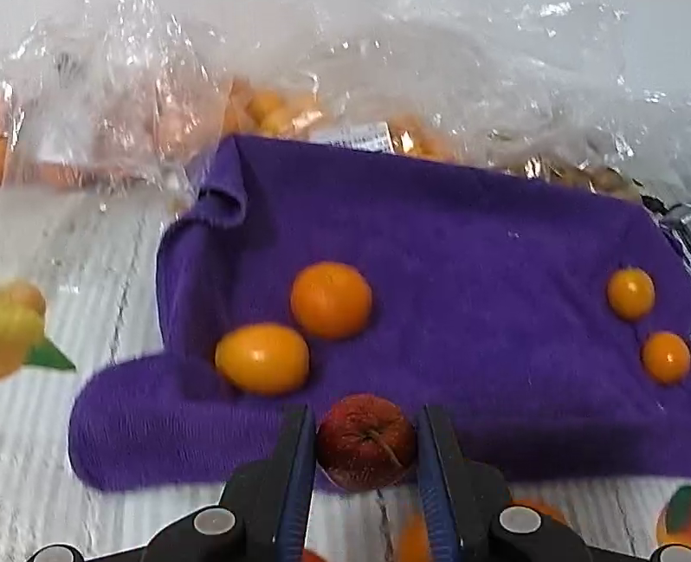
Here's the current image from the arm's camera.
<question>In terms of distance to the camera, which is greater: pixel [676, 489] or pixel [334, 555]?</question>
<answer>Out of pixel [676, 489] and pixel [334, 555], the one further from the camera is pixel [676, 489].</answer>
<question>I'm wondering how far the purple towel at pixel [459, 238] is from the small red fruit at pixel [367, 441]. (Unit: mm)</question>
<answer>The 3D distance between the small red fruit at pixel [367, 441] and the purple towel at pixel [459, 238] comes to 255 mm.</answer>
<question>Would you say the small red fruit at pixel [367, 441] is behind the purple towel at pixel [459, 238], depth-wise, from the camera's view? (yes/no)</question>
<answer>no</answer>
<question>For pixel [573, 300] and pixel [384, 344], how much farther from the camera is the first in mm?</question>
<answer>Relative to the camera, pixel [573, 300] is deeper than pixel [384, 344] by 53 mm.</answer>
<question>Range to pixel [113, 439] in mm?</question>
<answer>The range from the camera to pixel [113, 439] is 188 mm.</answer>
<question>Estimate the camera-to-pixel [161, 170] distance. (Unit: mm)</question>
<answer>Pixel [161, 170] is at a depth of 309 mm.</answer>
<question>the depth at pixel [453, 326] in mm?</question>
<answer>Pixel [453, 326] is at a depth of 292 mm.</answer>
